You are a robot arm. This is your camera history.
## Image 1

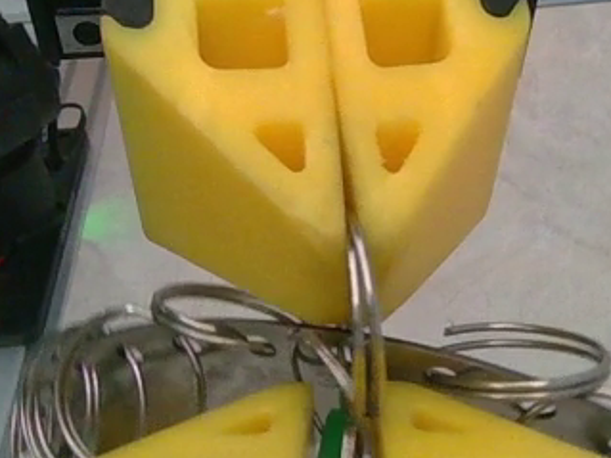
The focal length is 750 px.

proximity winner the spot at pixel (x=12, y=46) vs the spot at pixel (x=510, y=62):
spot at pixel (x=510, y=62)
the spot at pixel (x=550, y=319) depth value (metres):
0.434
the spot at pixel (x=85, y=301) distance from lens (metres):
0.474
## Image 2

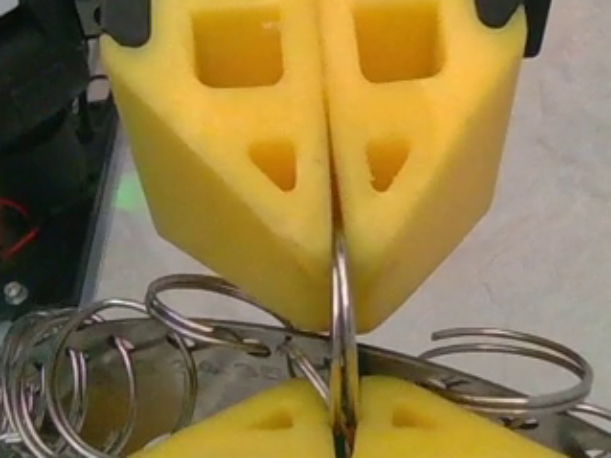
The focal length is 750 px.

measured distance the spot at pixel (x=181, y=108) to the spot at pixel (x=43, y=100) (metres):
0.378
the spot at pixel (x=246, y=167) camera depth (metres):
0.079
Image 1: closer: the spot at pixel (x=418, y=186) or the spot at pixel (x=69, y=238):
spot at pixel (x=418, y=186)
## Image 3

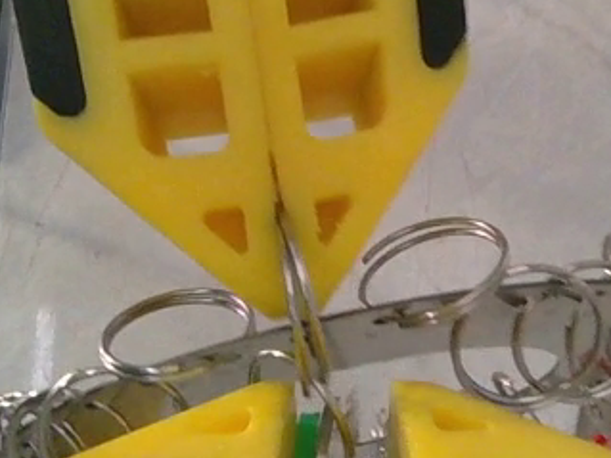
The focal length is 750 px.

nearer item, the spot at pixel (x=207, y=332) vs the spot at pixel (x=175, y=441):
spot at pixel (x=175, y=441)
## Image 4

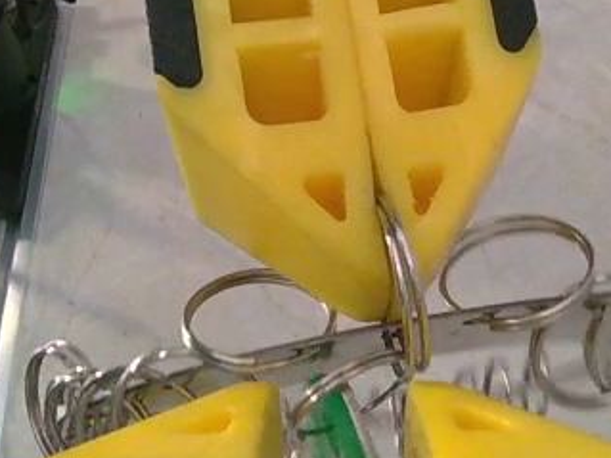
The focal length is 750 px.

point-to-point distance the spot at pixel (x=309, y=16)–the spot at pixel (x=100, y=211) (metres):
0.364
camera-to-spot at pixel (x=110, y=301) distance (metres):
0.405
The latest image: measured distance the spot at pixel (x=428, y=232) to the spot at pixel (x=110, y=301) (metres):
0.336
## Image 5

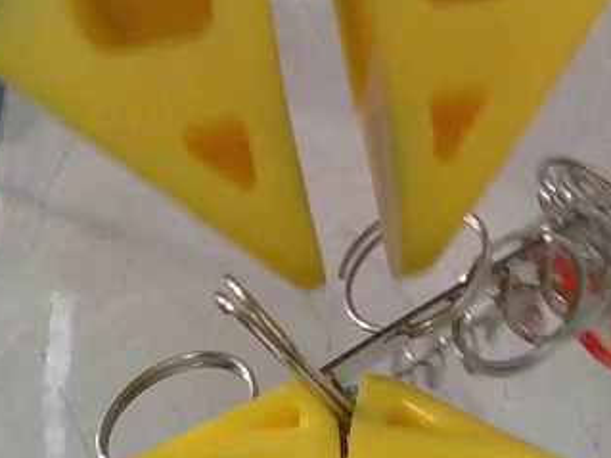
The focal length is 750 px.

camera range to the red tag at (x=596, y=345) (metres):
0.319
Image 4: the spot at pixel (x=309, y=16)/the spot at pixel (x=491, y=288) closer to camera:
spot at pixel (x=309, y=16)
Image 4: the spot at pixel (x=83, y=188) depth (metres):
0.449
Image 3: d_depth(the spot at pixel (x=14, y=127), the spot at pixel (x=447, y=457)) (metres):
0.344
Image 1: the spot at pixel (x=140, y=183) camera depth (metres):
0.094
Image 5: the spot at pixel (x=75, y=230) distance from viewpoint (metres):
0.365
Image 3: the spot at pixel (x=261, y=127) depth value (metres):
0.085
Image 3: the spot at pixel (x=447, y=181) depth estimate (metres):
0.390
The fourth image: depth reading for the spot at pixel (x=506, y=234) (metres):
0.415
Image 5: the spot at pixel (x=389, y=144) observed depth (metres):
0.063
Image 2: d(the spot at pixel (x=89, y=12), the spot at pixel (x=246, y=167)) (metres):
0.087
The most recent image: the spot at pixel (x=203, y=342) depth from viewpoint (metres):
0.337
